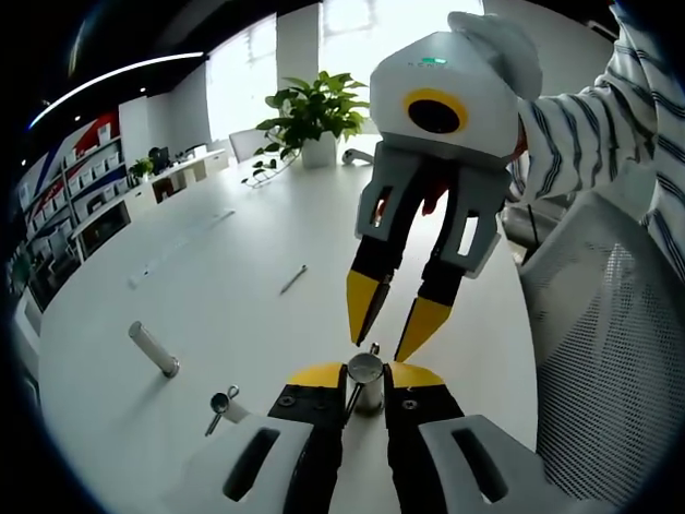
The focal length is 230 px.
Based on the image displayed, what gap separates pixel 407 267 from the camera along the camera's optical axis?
28.5cm

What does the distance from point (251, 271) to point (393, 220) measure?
0.236 metres

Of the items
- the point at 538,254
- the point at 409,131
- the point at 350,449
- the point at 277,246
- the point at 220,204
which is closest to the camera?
the point at 409,131

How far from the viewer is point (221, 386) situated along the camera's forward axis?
0.164m

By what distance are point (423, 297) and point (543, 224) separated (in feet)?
4.626

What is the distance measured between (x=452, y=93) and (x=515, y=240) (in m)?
1.246

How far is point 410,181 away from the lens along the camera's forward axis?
126 mm

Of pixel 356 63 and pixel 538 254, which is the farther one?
pixel 356 63

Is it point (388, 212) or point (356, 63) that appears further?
point (356, 63)

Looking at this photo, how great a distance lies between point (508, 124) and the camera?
0.229 feet

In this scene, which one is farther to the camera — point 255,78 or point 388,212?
point 255,78

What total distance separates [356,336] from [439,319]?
54 mm

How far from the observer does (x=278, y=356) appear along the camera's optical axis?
0.193 meters

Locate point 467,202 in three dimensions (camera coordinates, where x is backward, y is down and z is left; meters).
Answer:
(-0.112, -0.031, -0.069)

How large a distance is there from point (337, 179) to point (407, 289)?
46.7cm

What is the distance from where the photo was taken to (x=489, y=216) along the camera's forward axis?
106 millimetres

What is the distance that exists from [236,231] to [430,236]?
0.349m

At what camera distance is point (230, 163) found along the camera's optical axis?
3172 millimetres

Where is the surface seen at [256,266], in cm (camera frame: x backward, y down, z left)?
(-31.0, 1.3, 12.1)

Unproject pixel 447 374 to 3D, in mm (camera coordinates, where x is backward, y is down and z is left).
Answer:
(-162, 100, -87)

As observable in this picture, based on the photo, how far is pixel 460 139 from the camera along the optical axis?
8.7 cm

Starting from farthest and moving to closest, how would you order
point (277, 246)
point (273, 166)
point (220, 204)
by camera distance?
1. point (273, 166)
2. point (220, 204)
3. point (277, 246)

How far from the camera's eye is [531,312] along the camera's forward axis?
0.746ft
